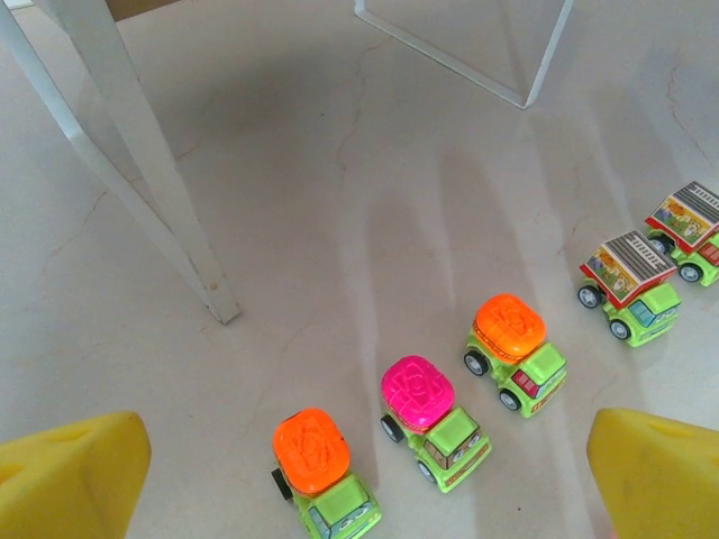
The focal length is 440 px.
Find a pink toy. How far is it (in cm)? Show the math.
Position in the image: (418, 393)
Edges: (393, 366), (440, 417)
Apparent span = √((440 − 393)² + (417 − 366)²) = 69 px
Actual span ≈ 2.8 cm
Depth = focal length × actual span / apparent span = 440 × 2.8 / 69 = 17.9 cm
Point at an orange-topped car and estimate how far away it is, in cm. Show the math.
Position in the image: (508, 347)
Edges: (476, 315), (554, 392)
Apparent span = √((554 − 476)² + (392 − 315)²) = 110 px
Actual span ≈ 5.0 cm
Depth = focal length × actual span / apparent span = 440 × 5.0 / 110 = 20.0 cm
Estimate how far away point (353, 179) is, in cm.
30.0
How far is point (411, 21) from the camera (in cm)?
43.0
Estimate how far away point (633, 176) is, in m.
0.308
